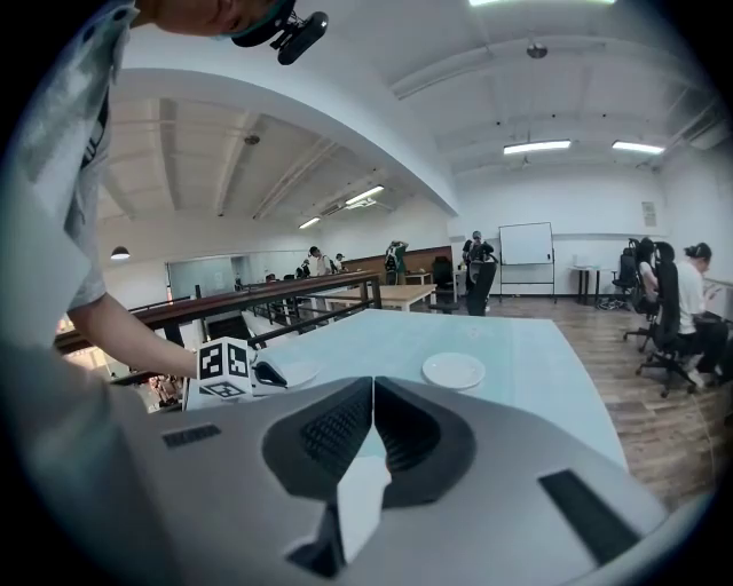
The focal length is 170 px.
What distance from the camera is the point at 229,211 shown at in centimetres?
422.4

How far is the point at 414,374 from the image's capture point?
405 millimetres

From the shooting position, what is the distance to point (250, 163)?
102.53 inches

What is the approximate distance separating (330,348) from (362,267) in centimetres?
530.6

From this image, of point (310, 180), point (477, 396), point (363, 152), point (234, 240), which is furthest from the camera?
point (234, 240)

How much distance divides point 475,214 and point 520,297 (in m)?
2.280

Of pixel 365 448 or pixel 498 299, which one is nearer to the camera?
pixel 365 448

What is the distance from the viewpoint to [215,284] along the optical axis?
4678 mm

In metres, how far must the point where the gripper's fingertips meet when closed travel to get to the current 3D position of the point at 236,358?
0.248

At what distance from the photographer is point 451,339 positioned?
56.7cm

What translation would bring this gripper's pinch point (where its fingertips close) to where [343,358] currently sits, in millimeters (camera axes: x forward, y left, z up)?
(416, 91, -162)

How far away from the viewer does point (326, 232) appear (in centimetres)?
653.2

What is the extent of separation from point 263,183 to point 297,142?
1.712 m

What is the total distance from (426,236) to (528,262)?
8.668ft

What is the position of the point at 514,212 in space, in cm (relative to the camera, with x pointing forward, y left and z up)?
(308.6, -319.2, 178.5)

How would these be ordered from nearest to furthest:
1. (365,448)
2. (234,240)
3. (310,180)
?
(365,448) → (310,180) → (234,240)

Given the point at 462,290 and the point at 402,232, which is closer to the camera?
the point at 462,290

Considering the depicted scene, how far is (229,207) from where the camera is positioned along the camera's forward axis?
13.174 feet

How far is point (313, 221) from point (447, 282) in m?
4.524

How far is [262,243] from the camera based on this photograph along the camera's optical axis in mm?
5157

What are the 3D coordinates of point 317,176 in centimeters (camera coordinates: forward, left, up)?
(353.3, 131.6, 268.2)

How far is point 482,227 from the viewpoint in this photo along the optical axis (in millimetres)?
3598

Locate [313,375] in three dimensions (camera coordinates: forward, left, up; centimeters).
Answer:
(43.1, 16.5, -23.3)

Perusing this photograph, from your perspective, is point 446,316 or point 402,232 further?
point 402,232

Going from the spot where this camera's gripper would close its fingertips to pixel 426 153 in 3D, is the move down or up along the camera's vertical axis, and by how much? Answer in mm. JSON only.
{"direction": "up", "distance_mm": 2219}

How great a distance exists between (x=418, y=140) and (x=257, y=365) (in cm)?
308.4

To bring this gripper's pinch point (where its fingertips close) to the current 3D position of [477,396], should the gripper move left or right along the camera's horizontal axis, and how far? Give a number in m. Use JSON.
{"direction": "right", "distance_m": 0.218}
